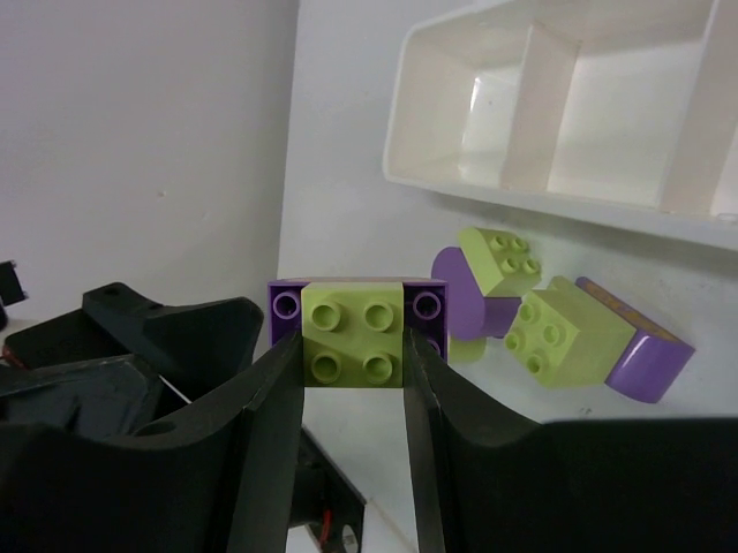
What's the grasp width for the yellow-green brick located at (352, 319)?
around 3cm
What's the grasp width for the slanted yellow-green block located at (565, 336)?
around 5cm
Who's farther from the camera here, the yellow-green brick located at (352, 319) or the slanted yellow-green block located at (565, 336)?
the slanted yellow-green block
